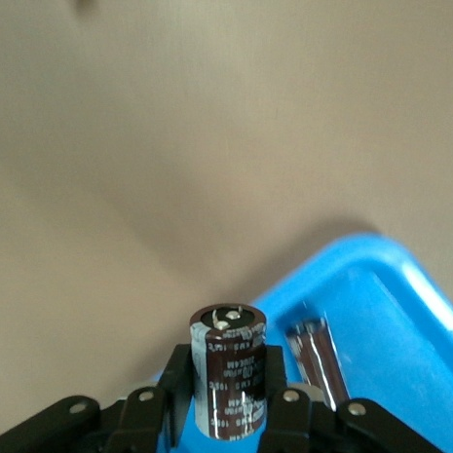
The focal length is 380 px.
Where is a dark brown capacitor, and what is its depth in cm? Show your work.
Position in the image: (228, 375)
Opposite edges: (227, 304), (229, 440)
Size in pixels = sqrt((229 - 227)^2 + (440 - 304)^2) = 136 px
Actual size ≈ 5.2 cm
Distance from the camera = focal length * actual size / size in pixels = 380 * 5.2 / 136 = 14.5 cm
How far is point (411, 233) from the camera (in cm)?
24.9
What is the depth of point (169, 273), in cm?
27.3
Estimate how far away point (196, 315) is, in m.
0.153
